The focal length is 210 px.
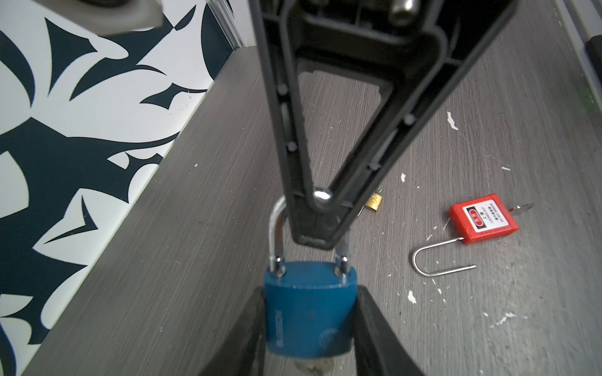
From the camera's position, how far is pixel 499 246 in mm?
222

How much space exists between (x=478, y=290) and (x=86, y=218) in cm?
62.3

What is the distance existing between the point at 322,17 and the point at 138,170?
570 millimetres

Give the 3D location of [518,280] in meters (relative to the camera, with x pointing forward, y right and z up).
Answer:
(0.204, 0.203, -0.092)

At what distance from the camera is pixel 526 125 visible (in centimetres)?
27.3

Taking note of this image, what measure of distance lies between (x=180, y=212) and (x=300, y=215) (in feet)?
1.28

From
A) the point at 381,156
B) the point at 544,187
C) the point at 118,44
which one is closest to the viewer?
the point at 381,156

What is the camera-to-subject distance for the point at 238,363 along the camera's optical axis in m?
0.06

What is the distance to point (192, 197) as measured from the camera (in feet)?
1.28

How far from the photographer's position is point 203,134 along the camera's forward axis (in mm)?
478

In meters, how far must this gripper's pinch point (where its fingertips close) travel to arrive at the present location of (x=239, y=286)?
0.23

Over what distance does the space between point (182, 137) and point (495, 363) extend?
614 mm

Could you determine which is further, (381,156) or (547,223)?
(547,223)

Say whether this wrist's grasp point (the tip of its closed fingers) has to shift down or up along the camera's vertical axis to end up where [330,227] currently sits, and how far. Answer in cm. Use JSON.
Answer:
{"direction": "up", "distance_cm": 3.6}

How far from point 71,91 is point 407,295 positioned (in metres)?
0.60

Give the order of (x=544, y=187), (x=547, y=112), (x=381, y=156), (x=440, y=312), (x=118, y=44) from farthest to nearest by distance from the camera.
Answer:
(x=118, y=44) > (x=547, y=112) > (x=544, y=187) > (x=440, y=312) > (x=381, y=156)

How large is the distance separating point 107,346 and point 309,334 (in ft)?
1.28

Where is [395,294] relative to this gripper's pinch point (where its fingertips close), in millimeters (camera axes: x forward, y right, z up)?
(133, 94, -65)

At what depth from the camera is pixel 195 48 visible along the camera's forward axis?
0.58m

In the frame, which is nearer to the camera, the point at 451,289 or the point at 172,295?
the point at 451,289

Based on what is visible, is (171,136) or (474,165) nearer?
(474,165)

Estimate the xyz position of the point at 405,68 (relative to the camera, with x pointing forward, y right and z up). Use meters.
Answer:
(0.064, 0.029, 0.031)

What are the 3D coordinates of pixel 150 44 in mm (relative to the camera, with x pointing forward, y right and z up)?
(478, -361, 288)

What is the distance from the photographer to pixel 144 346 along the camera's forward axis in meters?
0.28

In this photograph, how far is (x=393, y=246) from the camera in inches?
9.88

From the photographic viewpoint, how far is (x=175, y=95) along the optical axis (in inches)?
21.09

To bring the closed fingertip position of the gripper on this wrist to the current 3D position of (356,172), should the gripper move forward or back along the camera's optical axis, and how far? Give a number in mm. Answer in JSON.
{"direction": "back", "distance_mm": 29}
